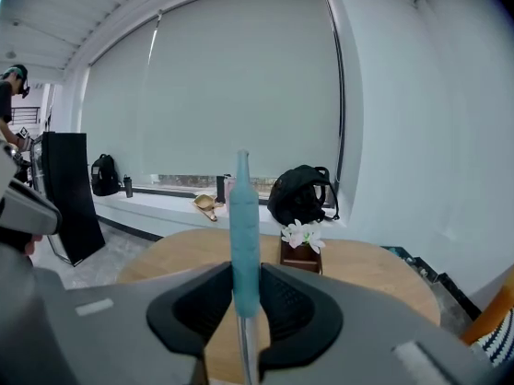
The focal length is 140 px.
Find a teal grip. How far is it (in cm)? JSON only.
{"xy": [245, 237], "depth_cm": 9.5}
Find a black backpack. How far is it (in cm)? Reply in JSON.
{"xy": [294, 199], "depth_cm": 74.6}
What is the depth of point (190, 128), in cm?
99.3
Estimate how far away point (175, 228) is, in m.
1.04
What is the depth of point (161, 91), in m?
0.94
